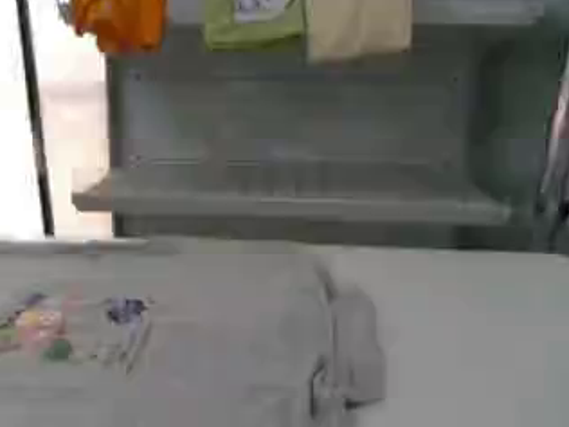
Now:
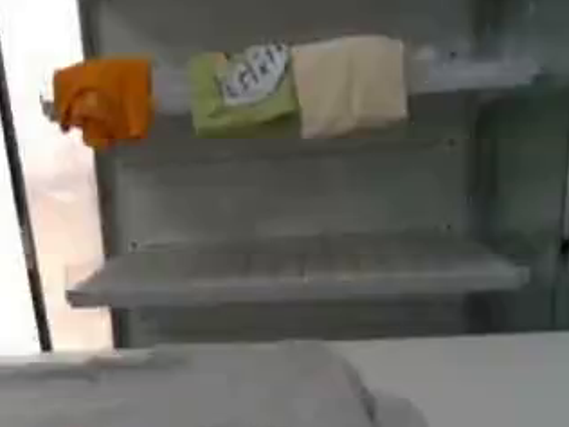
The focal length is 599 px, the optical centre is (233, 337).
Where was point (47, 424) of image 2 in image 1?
[53, 285]
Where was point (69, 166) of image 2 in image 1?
[80, 73]
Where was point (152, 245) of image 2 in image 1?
[155, 159]
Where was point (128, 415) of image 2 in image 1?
[124, 284]
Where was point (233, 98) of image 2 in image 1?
[244, 13]
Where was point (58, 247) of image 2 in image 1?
[67, 152]
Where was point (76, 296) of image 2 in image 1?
[81, 199]
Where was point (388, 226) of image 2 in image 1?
[385, 158]
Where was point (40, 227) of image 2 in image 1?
[48, 133]
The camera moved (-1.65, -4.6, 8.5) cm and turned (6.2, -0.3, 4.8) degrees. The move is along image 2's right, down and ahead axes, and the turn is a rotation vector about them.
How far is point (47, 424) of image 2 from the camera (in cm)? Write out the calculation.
In image 1: (53, 285)
Lens distortion: small
Without the rotation = (53, 285) rotated by (-6.2, 0.3, -4.8) degrees = (56, 365)
Parallax in y = 365 - 424 = -59 px
Pixels from centre = 365 - 337 = 28 px
Depth = (focal length * move down - pixels from centre * move ahead) / parallax = (599 * (-4.6) - 28 * 8.5) / (-59) = (-2755.4 - 238) / (-59) = -2993.4 / (-59) = 50.7 cm
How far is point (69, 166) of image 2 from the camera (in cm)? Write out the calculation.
In image 1: (80, 73)
Lens distortion: small
Without the rotation = (80, 73) rotated by (-6.2, 0.3, -4.8) degrees = (71, 160)
Parallax in y = 160 - 166 = -6 px, too small to triangulate
Depth: about 170.9 cm
